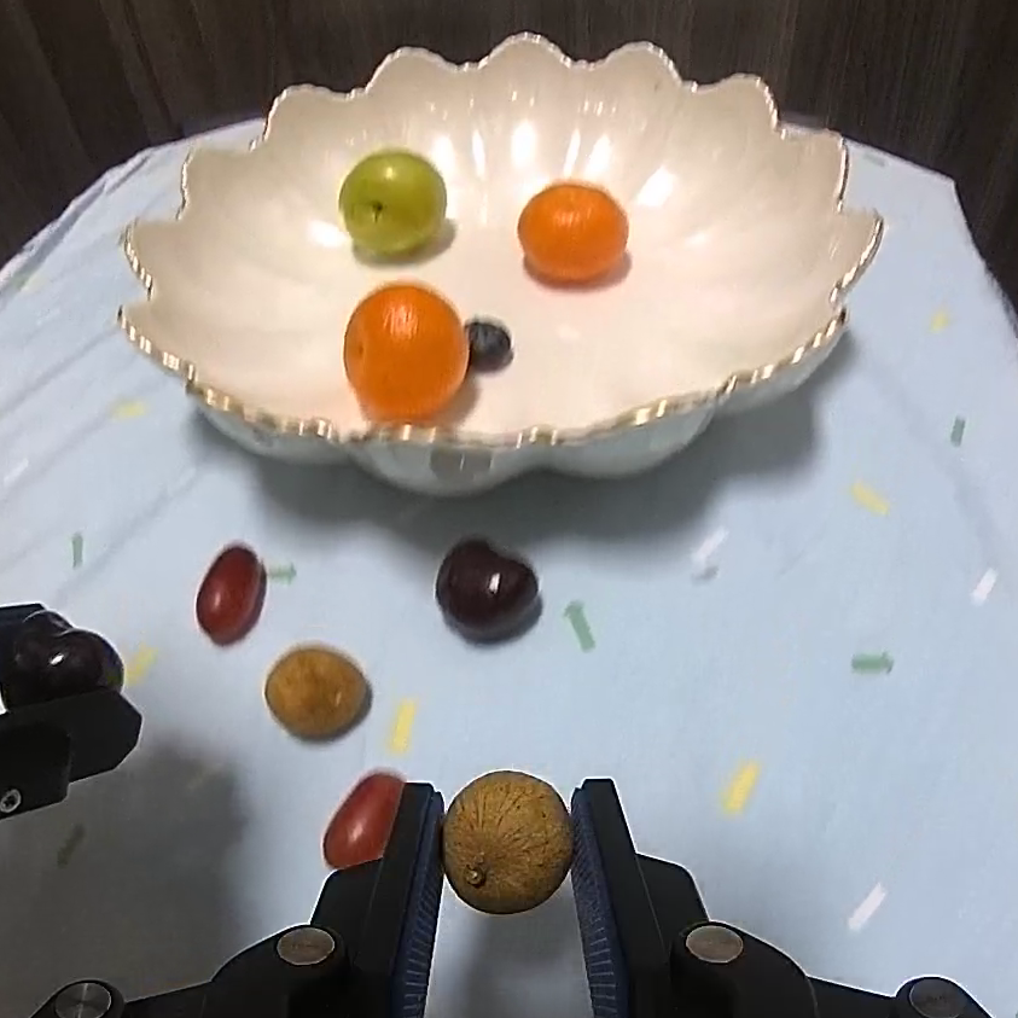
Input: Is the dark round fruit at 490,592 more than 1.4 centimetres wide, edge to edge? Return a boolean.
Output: True
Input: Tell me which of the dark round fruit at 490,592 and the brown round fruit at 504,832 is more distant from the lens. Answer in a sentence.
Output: The dark round fruit is further.
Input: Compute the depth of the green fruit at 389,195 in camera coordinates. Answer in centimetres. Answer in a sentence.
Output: I'd say 27.8 centimetres.
